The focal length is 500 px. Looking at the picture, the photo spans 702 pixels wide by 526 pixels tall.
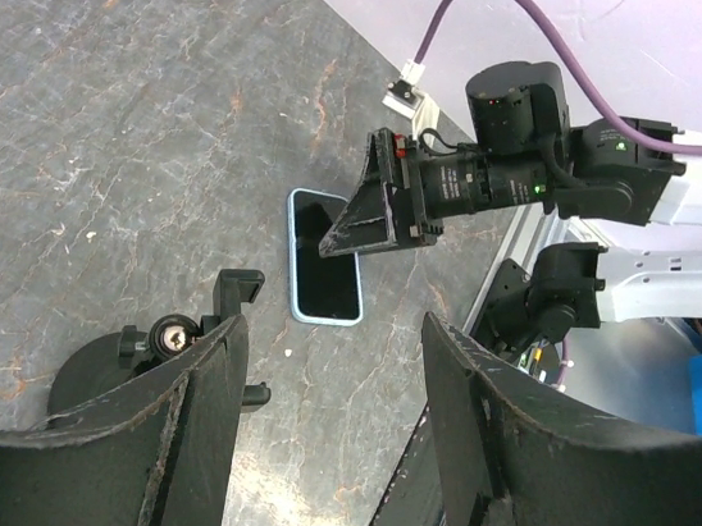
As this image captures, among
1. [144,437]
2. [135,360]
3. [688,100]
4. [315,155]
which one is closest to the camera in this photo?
[144,437]

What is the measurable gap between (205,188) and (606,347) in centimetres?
57.3

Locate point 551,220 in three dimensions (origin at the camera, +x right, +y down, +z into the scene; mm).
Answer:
(306, -65, 773)

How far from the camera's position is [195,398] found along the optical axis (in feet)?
0.307

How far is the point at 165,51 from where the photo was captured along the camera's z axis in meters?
0.547

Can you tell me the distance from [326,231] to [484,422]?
18.27 inches

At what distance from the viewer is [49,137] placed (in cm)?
44.3

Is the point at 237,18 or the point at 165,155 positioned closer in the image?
the point at 165,155

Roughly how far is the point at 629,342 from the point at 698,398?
0.135 meters

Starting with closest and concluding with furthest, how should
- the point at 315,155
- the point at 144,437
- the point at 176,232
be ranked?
1. the point at 144,437
2. the point at 176,232
3. the point at 315,155

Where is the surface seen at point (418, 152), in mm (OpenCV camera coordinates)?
(59, -98, 446)

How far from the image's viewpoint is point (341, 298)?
0.515m

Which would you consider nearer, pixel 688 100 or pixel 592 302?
pixel 592 302

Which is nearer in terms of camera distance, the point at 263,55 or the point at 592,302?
the point at 592,302

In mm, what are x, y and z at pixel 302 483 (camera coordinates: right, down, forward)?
(-41, 189, 429)

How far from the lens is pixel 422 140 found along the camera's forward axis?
461 mm

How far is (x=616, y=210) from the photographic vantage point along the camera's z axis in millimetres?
389

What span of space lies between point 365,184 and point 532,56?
0.399 metres

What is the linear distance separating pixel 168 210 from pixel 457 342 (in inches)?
16.18

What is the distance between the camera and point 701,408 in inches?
28.71

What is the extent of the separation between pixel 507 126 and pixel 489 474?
0.350 metres

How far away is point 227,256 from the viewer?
48.2 centimetres

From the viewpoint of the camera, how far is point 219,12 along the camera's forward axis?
61.2 cm
